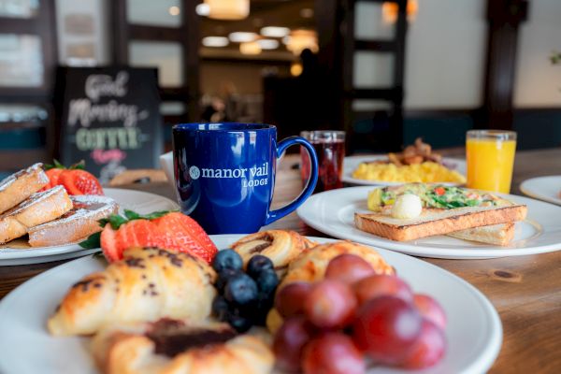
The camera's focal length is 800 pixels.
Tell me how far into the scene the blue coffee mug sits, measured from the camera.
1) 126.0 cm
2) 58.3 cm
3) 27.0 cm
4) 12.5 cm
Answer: 2
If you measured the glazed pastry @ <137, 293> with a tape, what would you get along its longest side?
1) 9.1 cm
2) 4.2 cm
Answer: 1
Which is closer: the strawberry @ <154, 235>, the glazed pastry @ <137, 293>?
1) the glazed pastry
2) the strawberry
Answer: 1
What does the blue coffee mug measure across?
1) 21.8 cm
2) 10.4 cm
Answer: 2
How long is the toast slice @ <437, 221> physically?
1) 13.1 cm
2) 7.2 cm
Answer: 1
